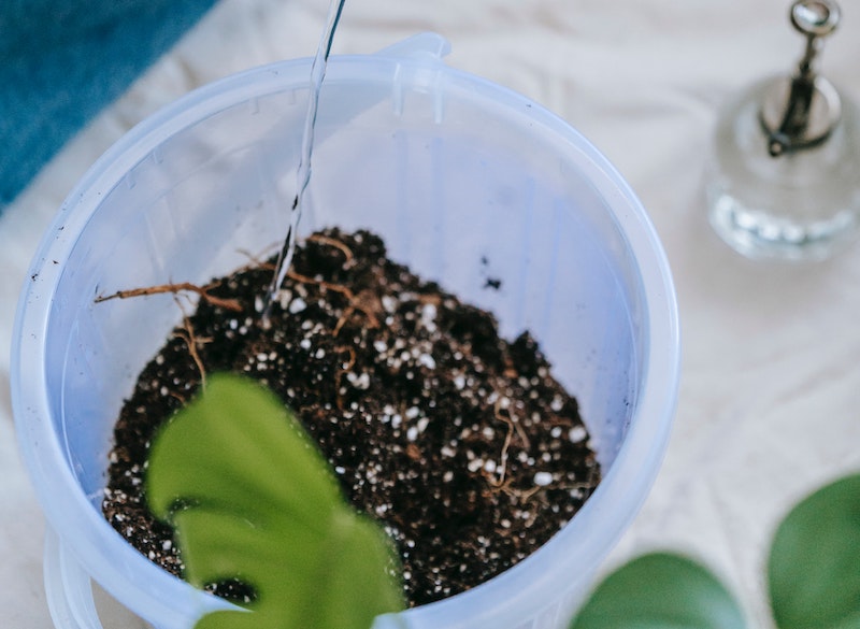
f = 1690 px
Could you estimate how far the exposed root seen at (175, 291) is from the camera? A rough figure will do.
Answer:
51 centimetres
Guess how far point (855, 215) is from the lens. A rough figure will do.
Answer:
56 centimetres
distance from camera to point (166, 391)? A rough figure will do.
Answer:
50 centimetres
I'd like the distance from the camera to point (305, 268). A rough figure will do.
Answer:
53 centimetres
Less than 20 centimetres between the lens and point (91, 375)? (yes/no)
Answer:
no
